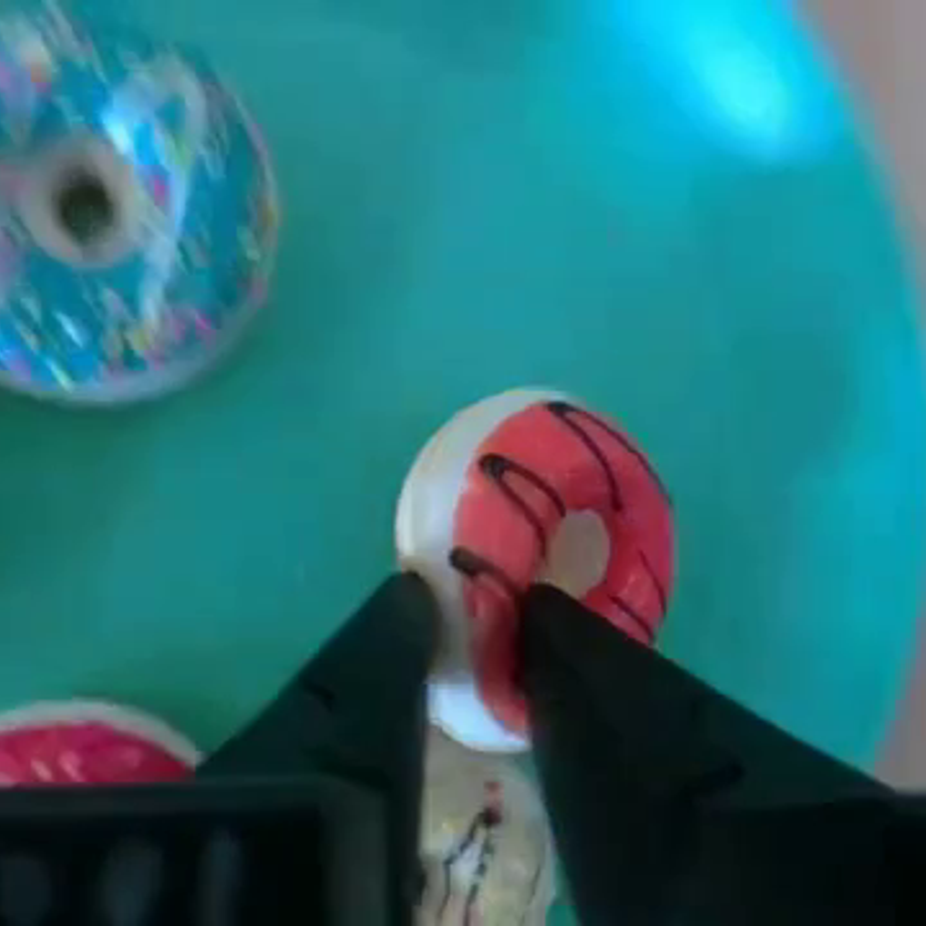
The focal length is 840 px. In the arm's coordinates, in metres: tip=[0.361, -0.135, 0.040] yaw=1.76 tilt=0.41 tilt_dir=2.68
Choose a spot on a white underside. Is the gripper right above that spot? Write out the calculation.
White underside: at (435, 505)
Spot straight below the gripper: (485, 615)
Error right in the picture ~ -0.007 m
Error up in the picture ~ 0.015 m
Picture right, in the arm's axes = (cos(yaw), sin(yaw)) = (cos(1.76), sin(1.76)) = (-0.188, 0.982)
Picture up, in the arm's axes = (-sin(yaw), cos(yaw)) = (-0.982, -0.188)
Move = error right * picture right + error up * picture up = -0.007 * (-0.188, 0.982) + 0.015 * (-0.982, -0.188) = (-0.013, -0.010) m
Goal = tip + move = (0.361, -0.135) + (-0.013, -0.010) = (0.348, -0.145) m
Length of the move = sqrt((-0.013)**2 + (-0.010)**2) = 0.016 m
Lined up (within 0.02 m)? 0.016 < 0.02, so yes
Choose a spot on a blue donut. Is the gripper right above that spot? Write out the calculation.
Blue donut: at (75, 199)
Spot straight below the gripper: (485, 615)
Error right in the picture ~ -0.054 m
Error up in the picture ~ 0.060 m
Picture right, in the arm's axes = (cos(yaw), sin(yaw)) = (cos(1.76), sin(1.76)) = (-0.188, 0.982)
Picture up, in the arm's axes = (-sin(yaw), cos(yaw)) = (-0.982, -0.188)
Move = error right * picture right + error up * picture up = -0.054 * (-0.188, 0.982) + 0.060 * (-0.982, -0.188) = (-0.049, -0.064) m
Goal = tip + move = (0.361, -0.135) + (-0.049, -0.064) = (0.312, -0.199) m
Length of the move = sqrt((-0.049)**2 + (-0.064)**2) = 0.081 m
Lined up (within 0.02 m)? 0.081 >= 0.02, so no
